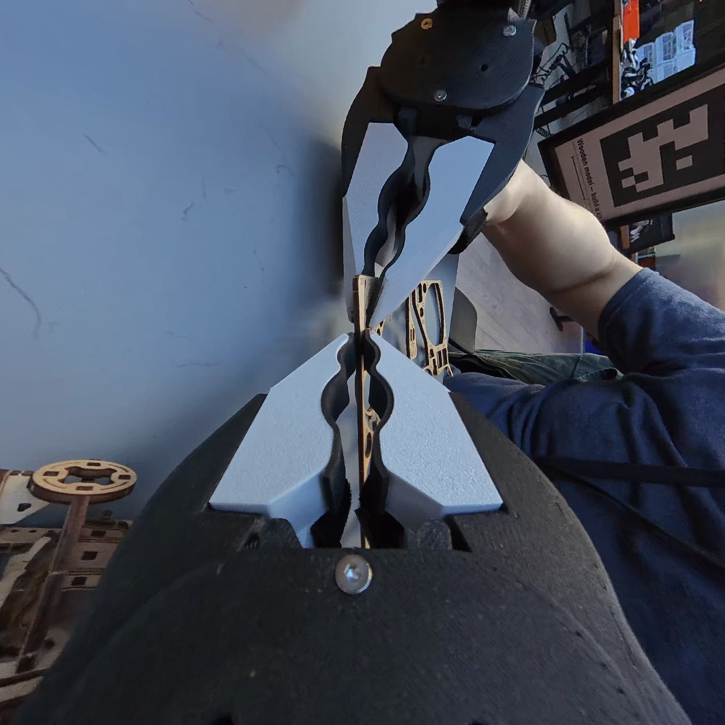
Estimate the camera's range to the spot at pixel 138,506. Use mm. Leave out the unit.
114
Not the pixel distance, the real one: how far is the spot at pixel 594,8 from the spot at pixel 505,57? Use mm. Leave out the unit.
5212
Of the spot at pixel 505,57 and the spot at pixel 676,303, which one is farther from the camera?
spot at pixel 676,303
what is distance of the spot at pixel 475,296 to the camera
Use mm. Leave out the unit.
2003
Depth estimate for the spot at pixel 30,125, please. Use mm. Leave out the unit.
95
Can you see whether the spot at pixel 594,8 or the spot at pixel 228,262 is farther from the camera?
spot at pixel 594,8
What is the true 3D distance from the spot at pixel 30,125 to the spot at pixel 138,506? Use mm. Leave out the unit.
131
